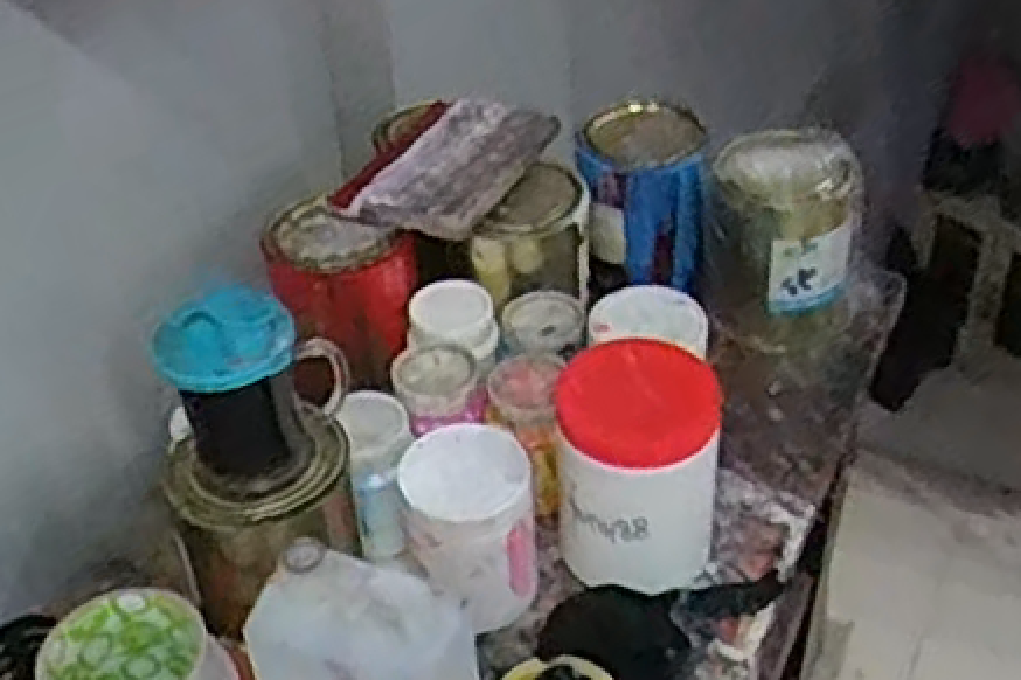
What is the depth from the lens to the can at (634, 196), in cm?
109.6
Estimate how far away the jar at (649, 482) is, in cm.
85.0
